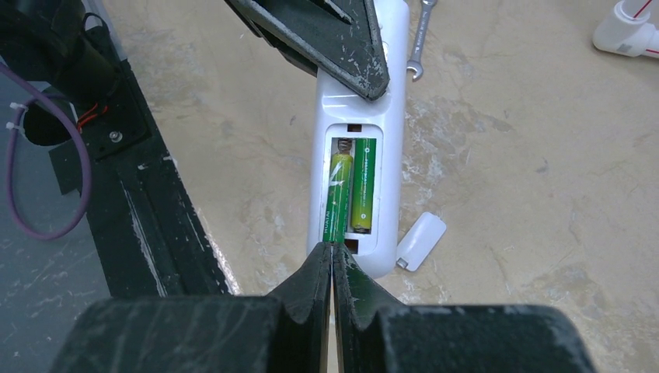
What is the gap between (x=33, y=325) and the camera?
33.2 cm

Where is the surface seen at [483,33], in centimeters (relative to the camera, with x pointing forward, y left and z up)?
(40.6, -17.9, 19.1)

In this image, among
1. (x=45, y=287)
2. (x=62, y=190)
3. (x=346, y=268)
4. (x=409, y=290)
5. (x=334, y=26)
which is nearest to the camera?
(x=346, y=268)

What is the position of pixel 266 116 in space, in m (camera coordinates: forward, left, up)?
(0.391, 0.081, 0.087)

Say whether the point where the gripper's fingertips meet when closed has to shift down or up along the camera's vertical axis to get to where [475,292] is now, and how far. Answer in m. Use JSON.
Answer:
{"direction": "down", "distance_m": 0.068}

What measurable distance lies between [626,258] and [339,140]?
0.319 m

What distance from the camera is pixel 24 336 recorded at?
330 millimetres

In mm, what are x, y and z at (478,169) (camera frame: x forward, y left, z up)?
(350, -148, 23)

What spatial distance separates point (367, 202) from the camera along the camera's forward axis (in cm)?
15.7

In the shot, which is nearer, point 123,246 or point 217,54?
point 123,246

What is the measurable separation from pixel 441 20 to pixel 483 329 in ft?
1.514

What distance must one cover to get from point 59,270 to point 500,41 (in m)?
0.555

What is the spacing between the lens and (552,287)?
0.307 metres

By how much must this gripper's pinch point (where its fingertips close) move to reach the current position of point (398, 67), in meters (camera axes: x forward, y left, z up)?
(0.013, -0.032, 0.085)

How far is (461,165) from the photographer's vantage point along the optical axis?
352mm

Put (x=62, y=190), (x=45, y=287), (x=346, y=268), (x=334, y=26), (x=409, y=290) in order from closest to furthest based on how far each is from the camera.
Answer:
(x=346, y=268)
(x=334, y=26)
(x=409, y=290)
(x=45, y=287)
(x=62, y=190)

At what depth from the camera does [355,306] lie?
3.01 inches

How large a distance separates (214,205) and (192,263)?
6.3 cm

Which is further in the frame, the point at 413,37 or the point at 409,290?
the point at 413,37

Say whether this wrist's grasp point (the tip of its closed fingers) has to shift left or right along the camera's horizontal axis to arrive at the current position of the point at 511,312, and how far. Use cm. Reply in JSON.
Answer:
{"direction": "right", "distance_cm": 1.9}

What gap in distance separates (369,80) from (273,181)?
0.758ft

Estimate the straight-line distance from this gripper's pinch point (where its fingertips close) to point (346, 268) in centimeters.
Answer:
4.1

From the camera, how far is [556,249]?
31.7cm

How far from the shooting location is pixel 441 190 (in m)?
0.345

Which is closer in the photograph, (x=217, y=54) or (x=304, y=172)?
(x=304, y=172)

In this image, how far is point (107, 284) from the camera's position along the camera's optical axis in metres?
0.340

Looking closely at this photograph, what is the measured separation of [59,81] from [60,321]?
250mm
